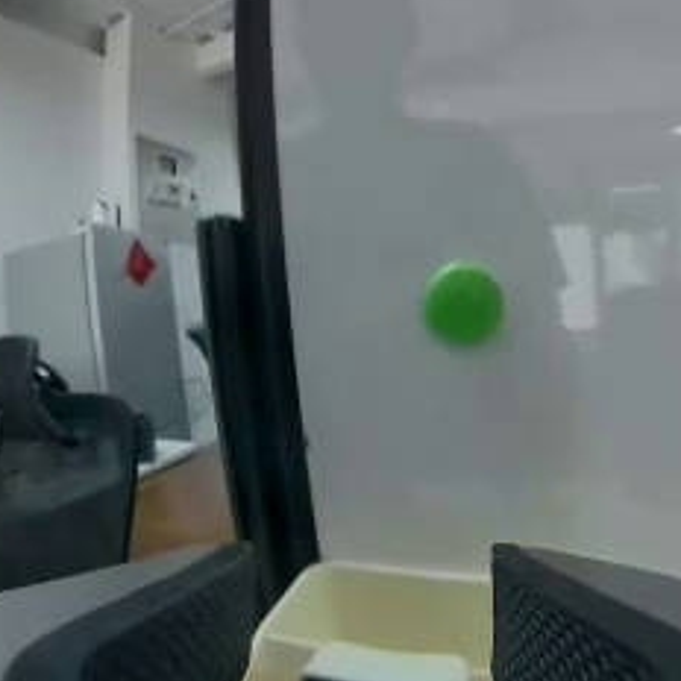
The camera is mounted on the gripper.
Question: What width must the gripper clear to close on the green magnet?
Answer: 35 mm

Question: Range to the green magnet?
Answer: 195 mm

